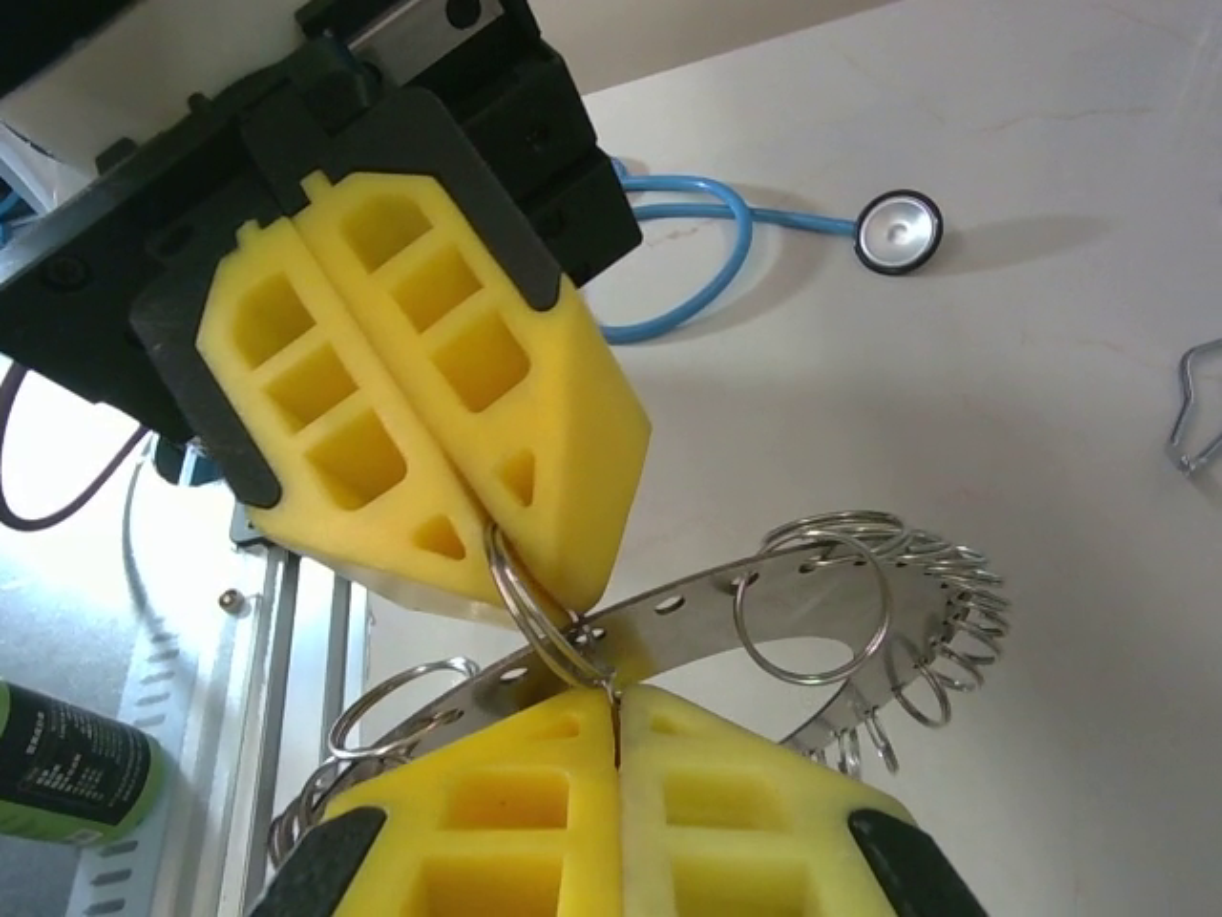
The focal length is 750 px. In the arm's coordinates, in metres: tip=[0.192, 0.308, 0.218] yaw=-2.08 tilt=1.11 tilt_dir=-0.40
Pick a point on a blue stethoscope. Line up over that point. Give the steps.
Blue stethoscope: at (898, 230)
Spot straight below the gripper: (737, 900)
Error right in the picture ~ 0.115 m
Error up in the picture ~ 0.308 m
Picture right, in the arm's axes = (cos(yaw), sin(yaw)) = (cos(-2.08), sin(-2.08)) = (-0.487, -0.873)
Picture up, in the arm's axes = (-sin(yaw), cos(yaw)) = (0.873, -0.487)
Move = error right * picture right + error up * picture up = 0.115 * (-0.487, -0.873) + 0.308 * (0.873, -0.487) = (0.213, -0.250) m
Target = tip + move = (0.192, 0.308) + (0.213, -0.250) = (0.405, 0.058) m
Length of the move = sqrt(0.213**2 + (-0.250)**2) = 0.328 m
Already lined up (within 0.02 m)? 0.328 >= 0.02, so no
